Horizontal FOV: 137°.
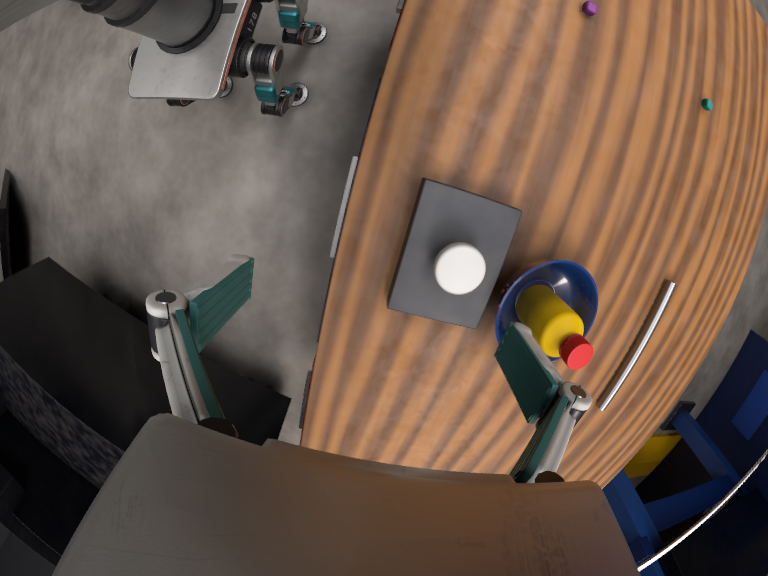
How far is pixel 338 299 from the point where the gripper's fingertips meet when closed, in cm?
25.1

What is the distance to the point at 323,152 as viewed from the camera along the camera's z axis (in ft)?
3.684

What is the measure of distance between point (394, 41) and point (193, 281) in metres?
1.403

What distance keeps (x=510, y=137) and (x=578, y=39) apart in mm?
184

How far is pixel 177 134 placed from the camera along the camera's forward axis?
1065 millimetres

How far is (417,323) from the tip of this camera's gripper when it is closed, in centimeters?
26.4

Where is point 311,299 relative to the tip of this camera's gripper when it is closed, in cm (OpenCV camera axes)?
(-31.1, 3.8, 119.0)

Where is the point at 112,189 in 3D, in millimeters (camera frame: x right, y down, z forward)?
(-1344, -488, 1139)

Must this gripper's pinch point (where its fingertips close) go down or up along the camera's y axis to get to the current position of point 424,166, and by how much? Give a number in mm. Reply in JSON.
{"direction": "up", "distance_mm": 151}

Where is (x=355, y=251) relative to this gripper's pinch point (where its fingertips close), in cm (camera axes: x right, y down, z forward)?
(-3.3, -5.6, 21.9)

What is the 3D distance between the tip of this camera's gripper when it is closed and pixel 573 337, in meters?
0.241

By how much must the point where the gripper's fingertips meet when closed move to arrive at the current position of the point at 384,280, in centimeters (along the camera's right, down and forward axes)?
(0.2, -2.1, 23.3)

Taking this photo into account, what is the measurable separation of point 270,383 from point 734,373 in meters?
3.745

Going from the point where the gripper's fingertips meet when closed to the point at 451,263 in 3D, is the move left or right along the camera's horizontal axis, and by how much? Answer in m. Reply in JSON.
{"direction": "right", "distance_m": 0.071}

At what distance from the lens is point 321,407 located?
0.493 m

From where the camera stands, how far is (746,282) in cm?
130.5

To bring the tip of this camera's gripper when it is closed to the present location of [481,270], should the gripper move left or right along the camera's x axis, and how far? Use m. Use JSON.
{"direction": "right", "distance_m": 0.105}

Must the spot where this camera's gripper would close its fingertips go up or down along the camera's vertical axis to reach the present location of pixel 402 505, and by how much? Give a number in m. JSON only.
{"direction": "down", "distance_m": 0.023}

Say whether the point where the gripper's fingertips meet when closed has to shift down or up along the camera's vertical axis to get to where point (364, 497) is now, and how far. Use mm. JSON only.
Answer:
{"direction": "down", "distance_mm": 21}

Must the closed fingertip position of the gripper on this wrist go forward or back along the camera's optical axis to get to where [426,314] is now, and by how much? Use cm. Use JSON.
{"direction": "forward", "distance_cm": 21.8}
